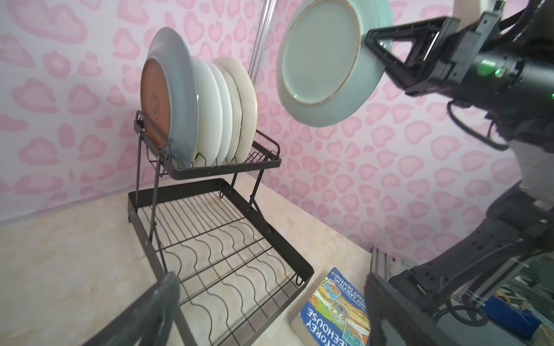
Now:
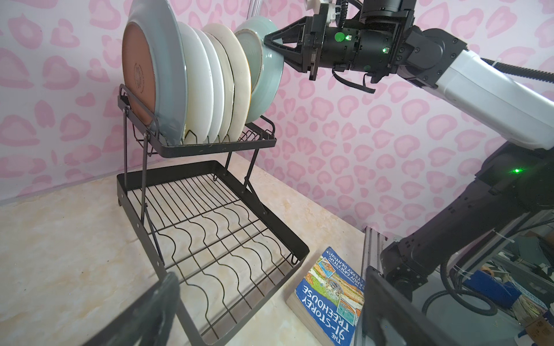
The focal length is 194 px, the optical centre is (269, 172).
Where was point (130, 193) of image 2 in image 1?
[139, 210]
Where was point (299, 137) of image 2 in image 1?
[304, 156]
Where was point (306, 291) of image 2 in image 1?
[311, 314]
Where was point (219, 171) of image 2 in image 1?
[225, 189]
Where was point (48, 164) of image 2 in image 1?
[65, 182]
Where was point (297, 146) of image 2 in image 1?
[302, 164]
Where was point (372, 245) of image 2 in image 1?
[378, 266]
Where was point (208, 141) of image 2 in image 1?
[216, 164]
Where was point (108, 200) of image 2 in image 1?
[119, 217]
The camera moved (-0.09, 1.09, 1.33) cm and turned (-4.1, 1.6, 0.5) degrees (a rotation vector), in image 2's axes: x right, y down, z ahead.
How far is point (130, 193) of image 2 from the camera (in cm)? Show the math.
In image 1: (139, 210)
Lens distortion: small
Corrected for the turn = (139, 210) rotated by (4.1, -1.6, -0.5) degrees = (133, 198)
Parallax in y = 198 − 193 = 5 px, too small to triangulate
Depth ≈ 49.6 cm
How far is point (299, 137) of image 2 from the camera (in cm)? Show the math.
In image 1: (304, 156)
Lens distortion: small
Corrected for the turn = (304, 156) rotated by (4.1, -1.6, -0.5) degrees = (299, 142)
Parallax in y = 142 − 137 = 5 px, too small to triangulate
Depth ≈ 81.3 cm
